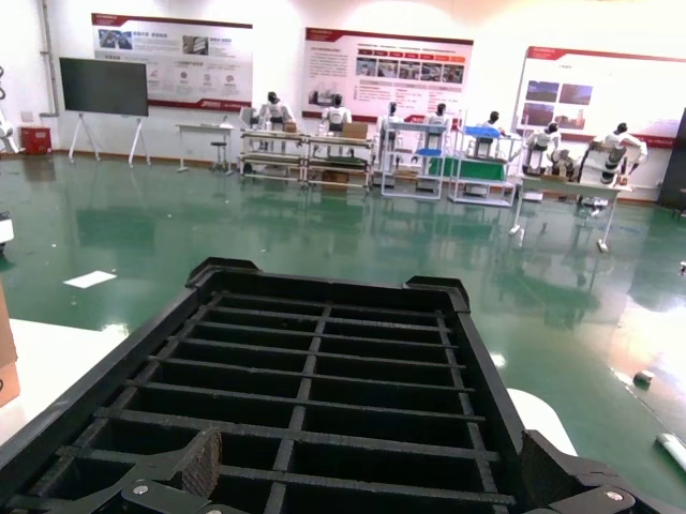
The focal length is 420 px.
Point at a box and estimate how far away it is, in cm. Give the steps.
Position in the image: (36, 141)
Opposite edges: (35, 126), (35, 154)
Size in pixels = 154 - 126 = 28 px
Physical size ≈ 42.7 cm
Depth = focal length * physical size / size in pixels = 420 * 42.7 / 28 = 640.5 cm
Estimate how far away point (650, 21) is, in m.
5.60
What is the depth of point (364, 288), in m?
0.55
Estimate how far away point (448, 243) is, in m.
4.13
